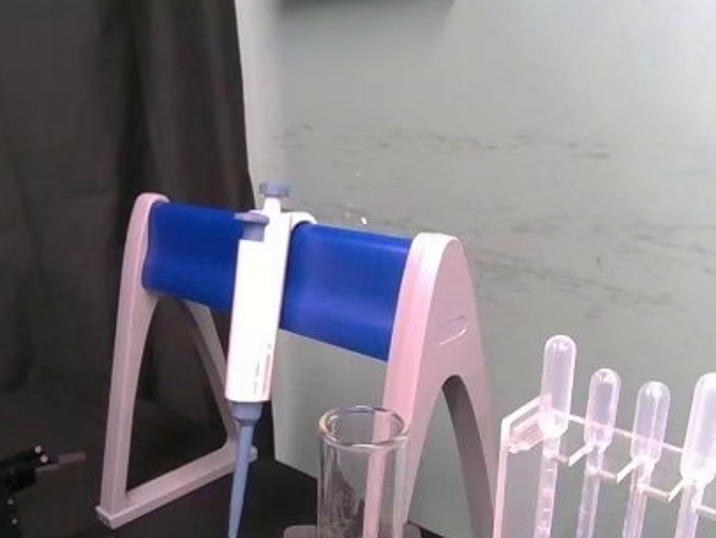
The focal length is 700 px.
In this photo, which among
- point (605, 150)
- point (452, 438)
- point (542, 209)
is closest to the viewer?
point (605, 150)

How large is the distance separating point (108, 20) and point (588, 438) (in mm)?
742

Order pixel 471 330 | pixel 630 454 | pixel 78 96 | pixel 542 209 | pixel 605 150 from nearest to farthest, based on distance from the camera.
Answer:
pixel 630 454 < pixel 471 330 < pixel 605 150 < pixel 542 209 < pixel 78 96

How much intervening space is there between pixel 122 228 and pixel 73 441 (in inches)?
11.73

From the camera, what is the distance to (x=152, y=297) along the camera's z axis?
0.566 m

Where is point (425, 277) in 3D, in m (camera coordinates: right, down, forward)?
(0.035, 0.005, 0.372)

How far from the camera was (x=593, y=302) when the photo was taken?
2.468 feet

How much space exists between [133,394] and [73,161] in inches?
15.28

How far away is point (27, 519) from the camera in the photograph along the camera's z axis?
0.573 m

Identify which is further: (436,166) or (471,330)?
(436,166)

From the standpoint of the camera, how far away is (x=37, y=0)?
77.1cm

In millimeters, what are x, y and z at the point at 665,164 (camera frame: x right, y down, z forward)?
(284, -95, 679)

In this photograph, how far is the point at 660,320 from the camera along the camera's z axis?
2.342 ft

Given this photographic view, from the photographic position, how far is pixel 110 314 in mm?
897

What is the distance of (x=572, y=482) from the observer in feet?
2.685

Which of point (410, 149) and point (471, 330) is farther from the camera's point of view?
point (410, 149)

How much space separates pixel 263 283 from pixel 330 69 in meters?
0.531

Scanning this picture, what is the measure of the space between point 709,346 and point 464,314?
407 millimetres

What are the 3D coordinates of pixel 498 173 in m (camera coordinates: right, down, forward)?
(0.151, -0.102, 0.784)

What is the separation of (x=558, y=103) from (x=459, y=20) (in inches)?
5.59

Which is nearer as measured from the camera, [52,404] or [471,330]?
[471,330]

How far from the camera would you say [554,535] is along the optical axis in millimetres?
846

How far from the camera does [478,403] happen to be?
428 mm
